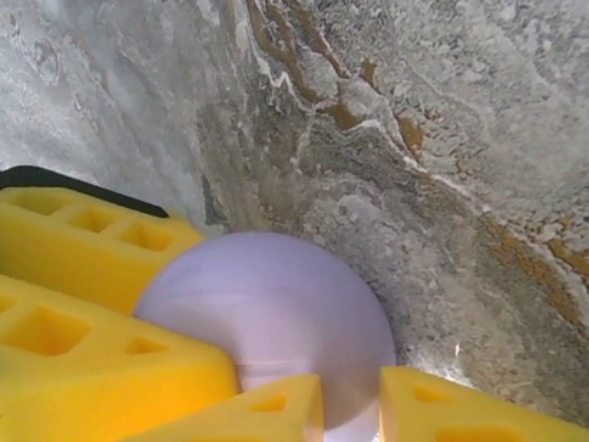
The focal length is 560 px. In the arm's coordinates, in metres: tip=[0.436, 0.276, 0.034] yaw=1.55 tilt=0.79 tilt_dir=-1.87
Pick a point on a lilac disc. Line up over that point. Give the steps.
Lilac disc: pixel (270, 297)
Going straight down, the gripper lands at: (351, 393)
Error right in the image ≈ -0.012 m
Error up in the image ≈ 0.016 m
Image right, in the arm's axes = (cos(yaw), sin(yaw)) = (cos(1.55), sin(1.55)) = (0.021, 1.000)
Image up, in the arm's axes = (-sin(yaw), cos(yaw)) = (-1.000, 0.021)
Move = error right × image right + error up × image up = -0.012 × (0.021, 1.000) + 0.016 × (-1.000, 0.021) = (-0.016, -0.012) m
New position = tip + move = (0.436, 0.276) + (-0.016, -0.012) = (0.420, 0.264) m
Distance to move = √((-0.016)² + (-0.012)²) = 0.02000 m
Lined up before the move (within 0.02 m)? 0.02000 ≥ 0.02, so no
